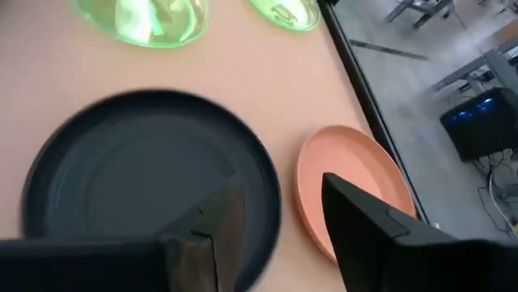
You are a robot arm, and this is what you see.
- I need to know whether the peach plate at [356, 162] is less than 20 cm from the hand's fingertips. True or false?
- False.
- The black plate at [138, 173] sits on which side of the fingers, left or right?
- Left, no doubt.
- gripper pushed 4 cm where it points... still short of the black plate at [138, 173]? True or false?
- True.
